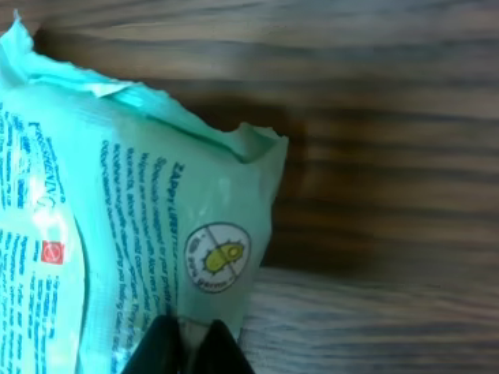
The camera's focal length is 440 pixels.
the packet at [134, 191] distance from fingertips: 3.6 centimeters
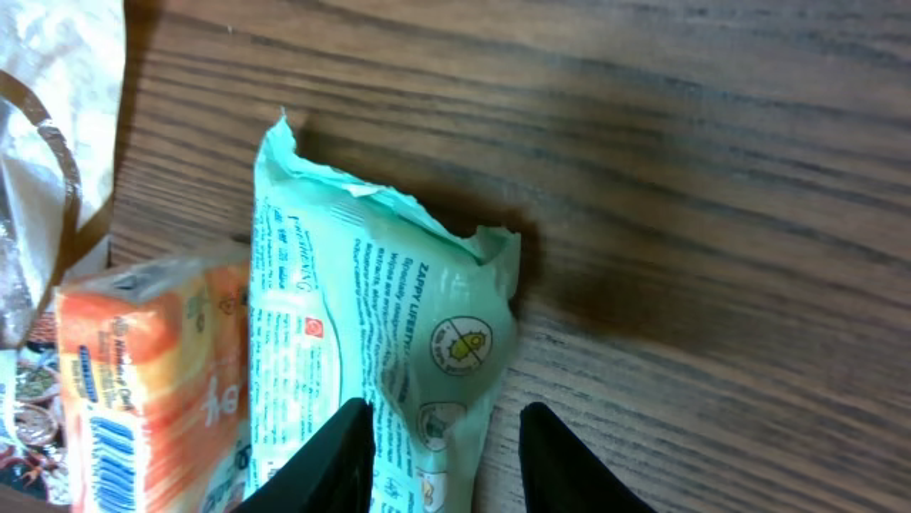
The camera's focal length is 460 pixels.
the packet at [385, 322] distance from fingertips: 2.5 centimeters
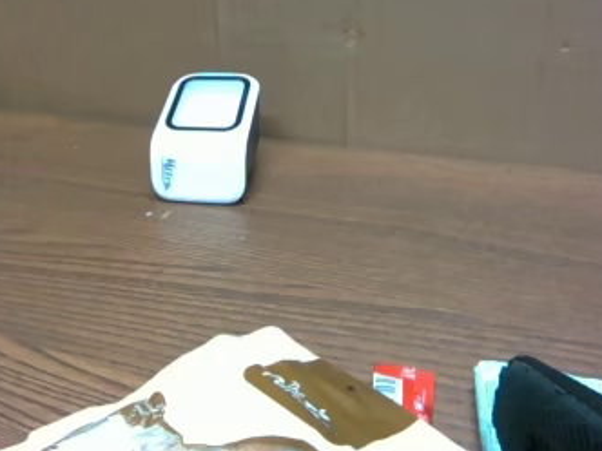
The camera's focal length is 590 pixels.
the beige snack pouch at [251, 421] distance from fingertips: 20.9 centimeters
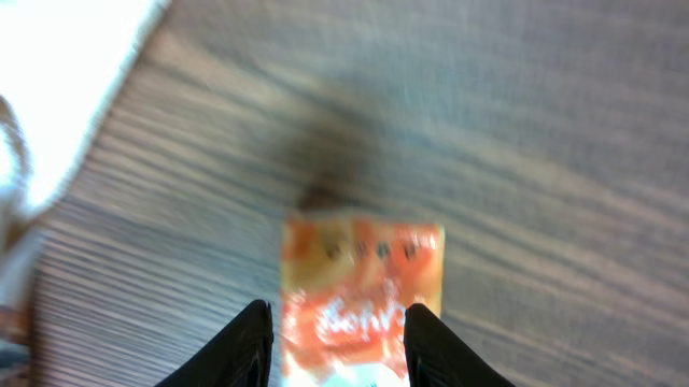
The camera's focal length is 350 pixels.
the orange snack packet at [362, 263] distance from fingertips: 2.0 centimeters
